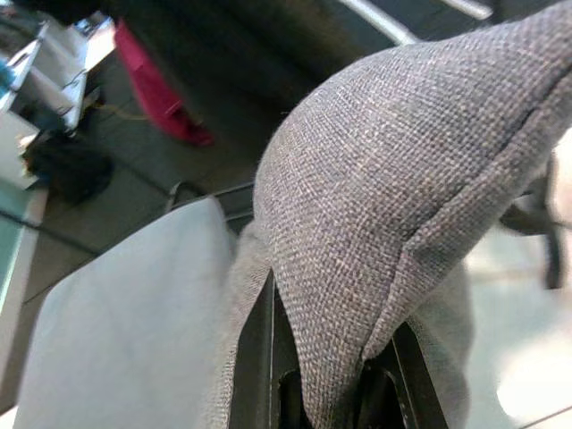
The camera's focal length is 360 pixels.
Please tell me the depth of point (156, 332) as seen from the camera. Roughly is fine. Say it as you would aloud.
Six hundred nineteen millimetres.
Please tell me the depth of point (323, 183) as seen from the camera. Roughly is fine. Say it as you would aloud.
Sixty-eight millimetres.
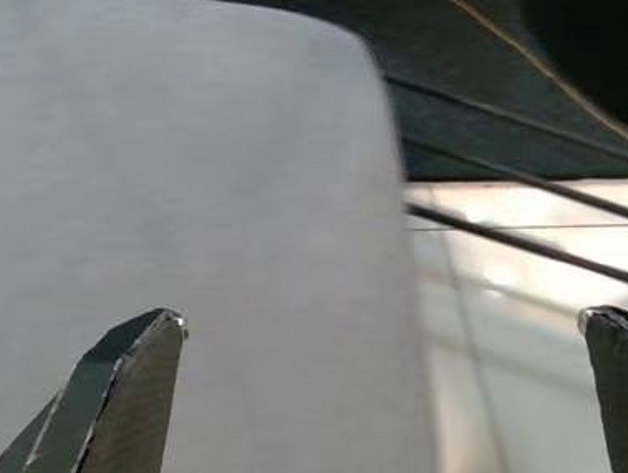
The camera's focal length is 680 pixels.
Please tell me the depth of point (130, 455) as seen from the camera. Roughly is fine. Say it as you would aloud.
Eighty-five millimetres.
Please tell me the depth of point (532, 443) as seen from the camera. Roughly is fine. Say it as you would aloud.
Eight hundred sixty-four millimetres.
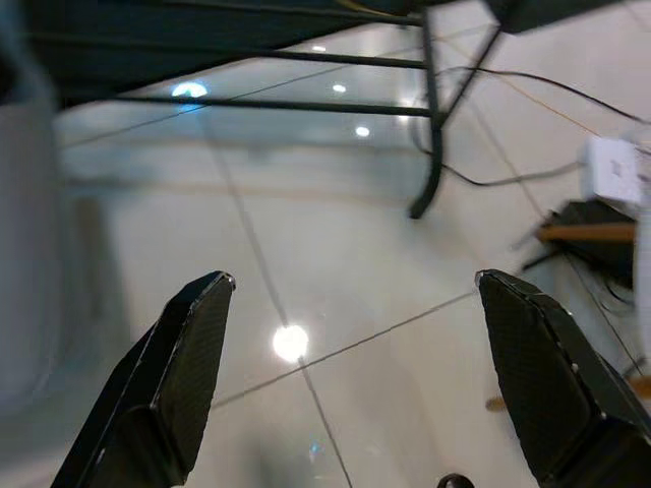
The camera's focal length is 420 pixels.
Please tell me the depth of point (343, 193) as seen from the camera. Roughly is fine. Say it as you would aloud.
Eight hundred ninety-seven millimetres.
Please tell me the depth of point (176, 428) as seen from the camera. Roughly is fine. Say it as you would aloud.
Seventy-four millimetres.
